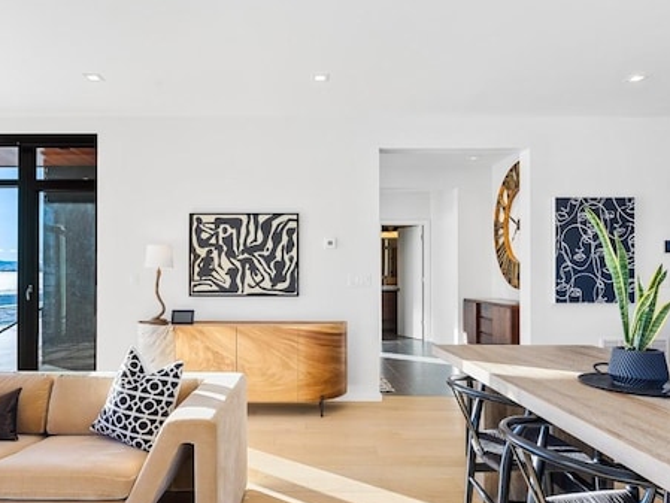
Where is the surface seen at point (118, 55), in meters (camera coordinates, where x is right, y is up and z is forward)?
(-1.45, 1.31, 3.20)

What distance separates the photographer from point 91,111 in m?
4.27

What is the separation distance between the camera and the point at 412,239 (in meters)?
8.78

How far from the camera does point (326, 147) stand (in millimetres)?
4530

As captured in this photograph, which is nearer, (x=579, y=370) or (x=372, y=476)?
(x=579, y=370)

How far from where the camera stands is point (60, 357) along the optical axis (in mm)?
4488

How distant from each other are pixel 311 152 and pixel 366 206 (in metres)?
0.71

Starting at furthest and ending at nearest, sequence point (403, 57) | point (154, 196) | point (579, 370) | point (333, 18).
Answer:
1. point (154, 196)
2. point (403, 57)
3. point (333, 18)
4. point (579, 370)

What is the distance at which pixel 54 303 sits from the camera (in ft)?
14.7

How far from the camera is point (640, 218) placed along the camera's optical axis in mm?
4693

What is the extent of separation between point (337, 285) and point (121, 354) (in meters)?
2.09

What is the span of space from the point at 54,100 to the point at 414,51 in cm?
295

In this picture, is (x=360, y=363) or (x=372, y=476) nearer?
(x=372, y=476)

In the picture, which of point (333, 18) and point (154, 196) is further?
point (154, 196)

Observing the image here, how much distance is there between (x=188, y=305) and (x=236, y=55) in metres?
2.24

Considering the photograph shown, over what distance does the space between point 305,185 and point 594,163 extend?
2.65 m

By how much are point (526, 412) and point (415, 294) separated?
6.11 metres

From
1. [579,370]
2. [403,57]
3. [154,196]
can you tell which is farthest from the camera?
[154,196]

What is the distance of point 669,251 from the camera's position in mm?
4678

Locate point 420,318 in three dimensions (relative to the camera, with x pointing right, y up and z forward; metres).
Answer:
(1.43, -1.15, 8.40)

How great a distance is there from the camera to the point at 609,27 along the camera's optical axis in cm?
302

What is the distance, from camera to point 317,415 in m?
4.06

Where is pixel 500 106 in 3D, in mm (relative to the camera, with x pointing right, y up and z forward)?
(1410, 1240, 4372)
